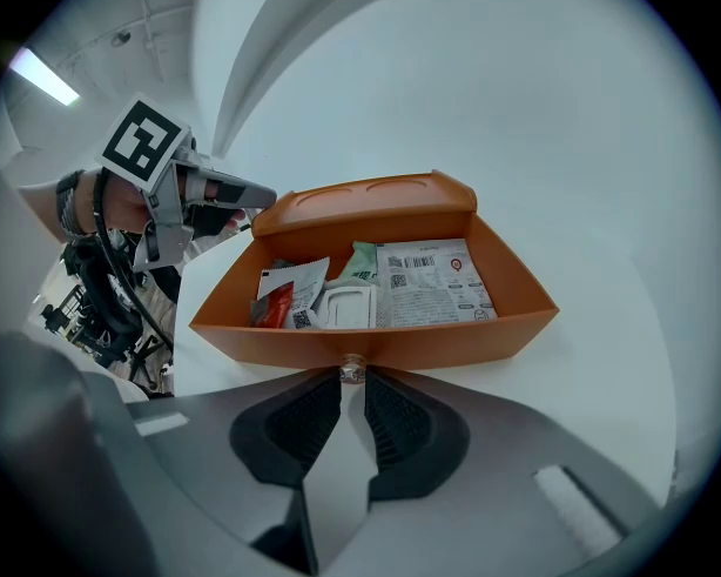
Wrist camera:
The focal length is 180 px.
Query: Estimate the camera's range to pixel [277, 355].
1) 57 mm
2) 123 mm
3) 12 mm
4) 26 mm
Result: 2
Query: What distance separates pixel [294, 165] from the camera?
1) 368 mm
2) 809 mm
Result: 2
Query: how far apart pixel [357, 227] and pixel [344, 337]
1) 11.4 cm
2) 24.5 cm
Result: 1
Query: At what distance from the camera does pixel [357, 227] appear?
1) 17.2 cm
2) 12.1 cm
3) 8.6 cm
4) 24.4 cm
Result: 1
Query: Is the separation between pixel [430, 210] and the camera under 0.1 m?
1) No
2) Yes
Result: 1
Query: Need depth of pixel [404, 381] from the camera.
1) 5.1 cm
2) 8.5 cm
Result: 2
